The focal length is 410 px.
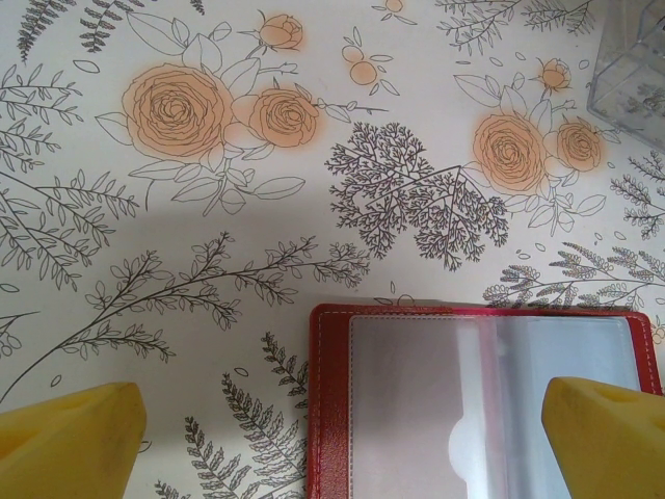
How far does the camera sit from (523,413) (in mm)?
162

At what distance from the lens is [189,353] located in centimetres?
14.0

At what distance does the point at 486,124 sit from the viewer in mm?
190

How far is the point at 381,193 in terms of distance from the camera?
0.557ft

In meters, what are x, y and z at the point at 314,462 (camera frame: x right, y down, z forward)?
(-0.007, 0.073, 0.139)

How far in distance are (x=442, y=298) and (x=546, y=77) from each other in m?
0.131

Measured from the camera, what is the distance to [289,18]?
0.175 meters

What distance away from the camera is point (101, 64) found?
0.152 m

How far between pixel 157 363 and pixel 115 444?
5.5 centimetres

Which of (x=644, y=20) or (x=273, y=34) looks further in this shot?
(x=644, y=20)

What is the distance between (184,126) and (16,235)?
0.223 ft

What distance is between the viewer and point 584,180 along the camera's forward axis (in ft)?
0.649

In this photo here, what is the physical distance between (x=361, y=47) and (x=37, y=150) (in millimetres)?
135

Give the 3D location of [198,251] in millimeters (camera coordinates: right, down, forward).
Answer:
(-50, 0, 147)

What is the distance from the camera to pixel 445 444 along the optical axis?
0.154 meters

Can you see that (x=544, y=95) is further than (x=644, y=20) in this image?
No

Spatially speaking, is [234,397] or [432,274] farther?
[432,274]

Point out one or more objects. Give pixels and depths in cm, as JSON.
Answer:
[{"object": "card holder", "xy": [473, 400], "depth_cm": 15.9}, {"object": "table", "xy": [208, 239], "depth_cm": 14.9}]
